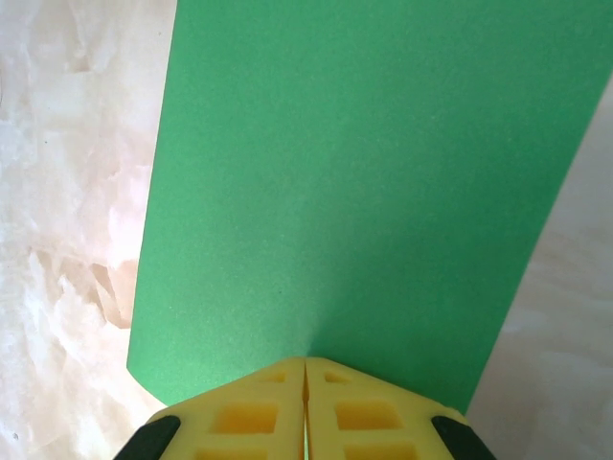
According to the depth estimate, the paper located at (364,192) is 8.1 centimetres from the camera.
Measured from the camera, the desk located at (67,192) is 13.3 centimetres away.
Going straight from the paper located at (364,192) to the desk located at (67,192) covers 11.1 centimetres.
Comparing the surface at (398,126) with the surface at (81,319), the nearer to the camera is the surface at (398,126).
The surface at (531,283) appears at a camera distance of 6.8 centimetres.
